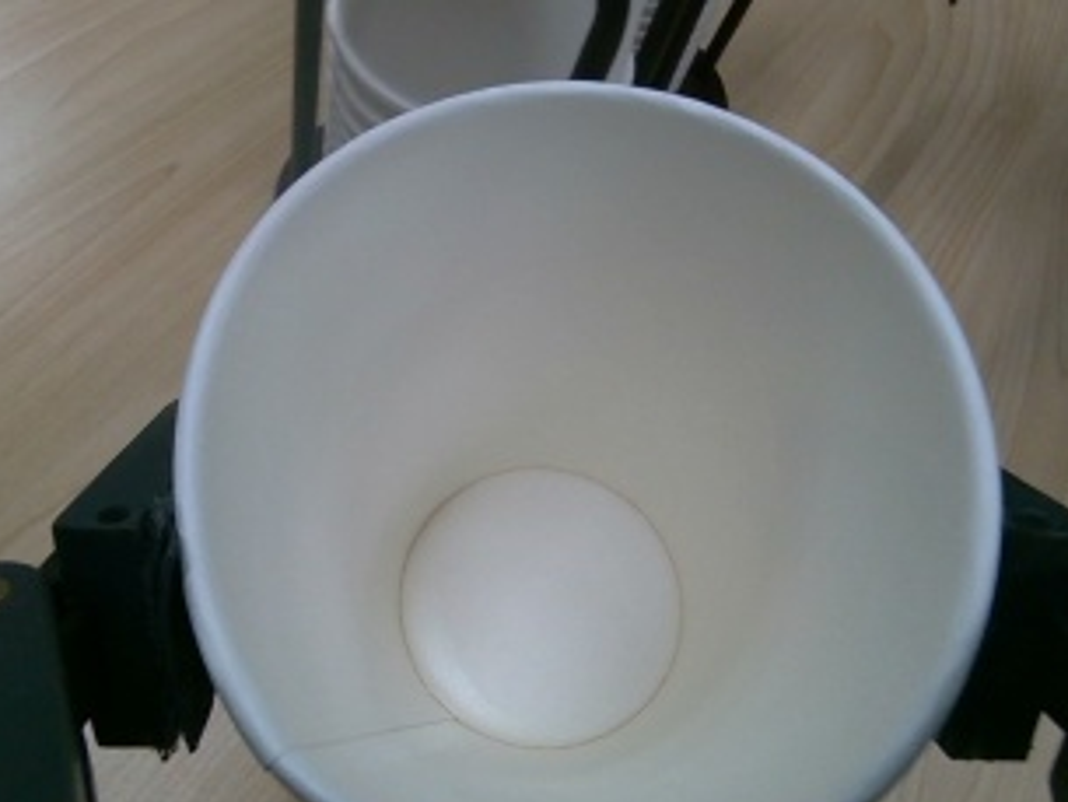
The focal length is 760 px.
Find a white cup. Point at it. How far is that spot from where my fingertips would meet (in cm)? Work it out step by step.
Where the fingertips would meet: at (516, 434), depth ≈ 11.2 cm
White cup: at (590, 467), depth ≈ 13.4 cm
Ahead = object depth - fingertip depth = 13.4 - 11.2 = 2.2 cm
Right of the fingertips ≈ 1.5 cm
Down from the fingertips ≈ 0.6 cm
Distance = √(ahead² + right² + down²) = √(2.2² + 1.5² + 0.6²) = 2.7 cm
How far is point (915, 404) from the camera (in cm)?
7.3
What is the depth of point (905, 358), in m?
0.074
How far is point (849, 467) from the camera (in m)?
0.081
